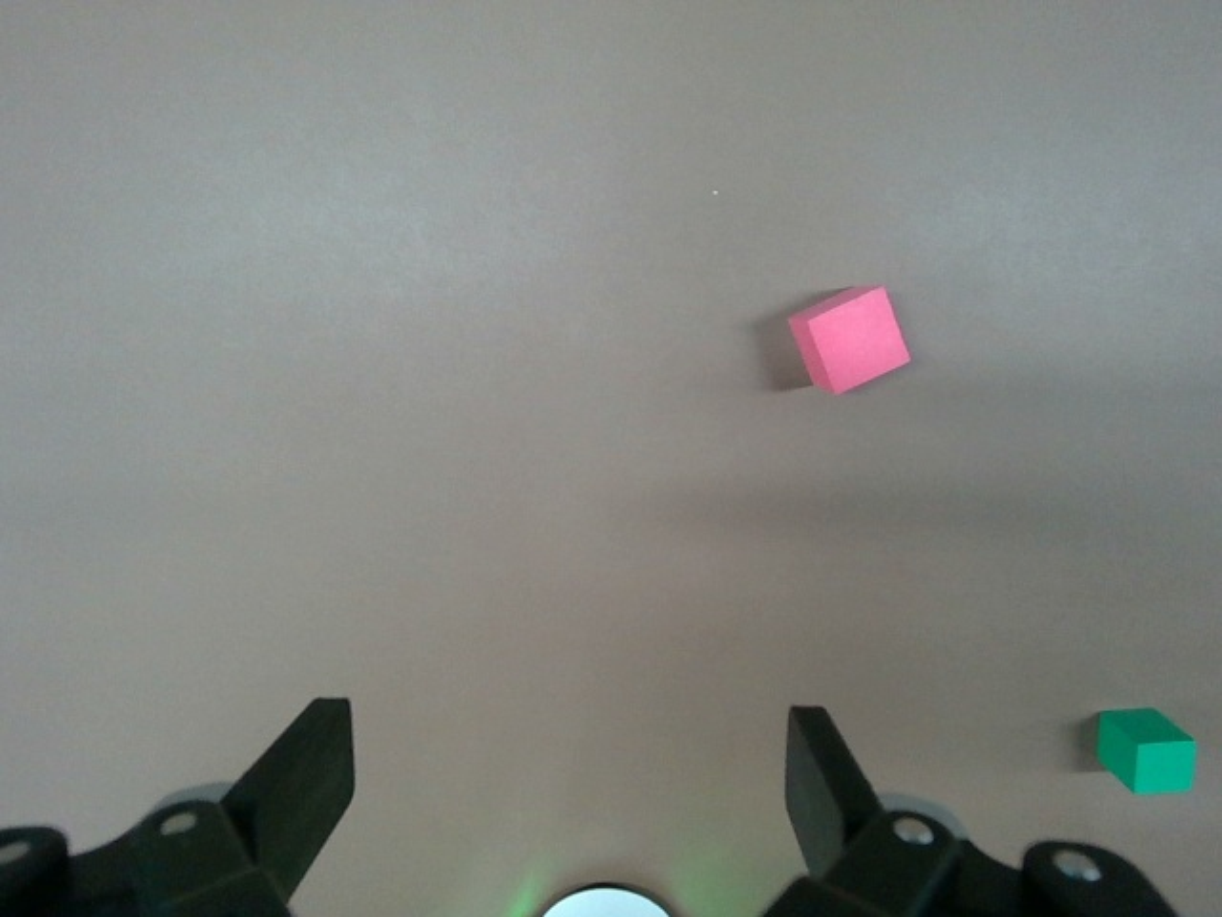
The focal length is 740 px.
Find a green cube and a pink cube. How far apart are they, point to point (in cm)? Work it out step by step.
Green cube: pixel (1146, 749), depth: about 62.9 cm
Pink cube: pixel (850, 339), depth: about 53.2 cm
Gap across the image: about 44.0 cm
Depth gap = 62.9 - 53.2 = 9.7 cm
Total distance = sqrt(gap across the image^2 + depth gap^2) = sqrt(44.0^2 + 9.7^2) = 45.1 cm
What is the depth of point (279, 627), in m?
0.65
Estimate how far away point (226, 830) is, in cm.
10.2
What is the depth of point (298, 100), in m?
0.55
